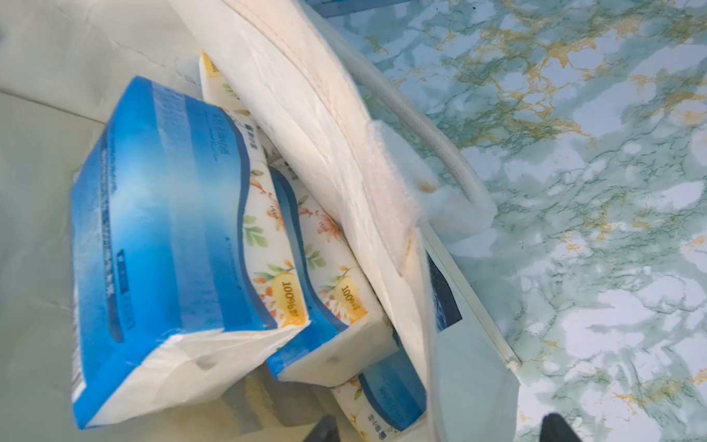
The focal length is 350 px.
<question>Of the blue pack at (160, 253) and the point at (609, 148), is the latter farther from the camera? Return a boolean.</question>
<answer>True</answer>
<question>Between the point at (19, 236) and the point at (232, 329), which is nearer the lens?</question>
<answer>The point at (232, 329)</answer>
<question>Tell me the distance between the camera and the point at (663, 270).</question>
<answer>28.6 cm</answer>
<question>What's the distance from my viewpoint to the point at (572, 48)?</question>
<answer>36.7 cm</answer>
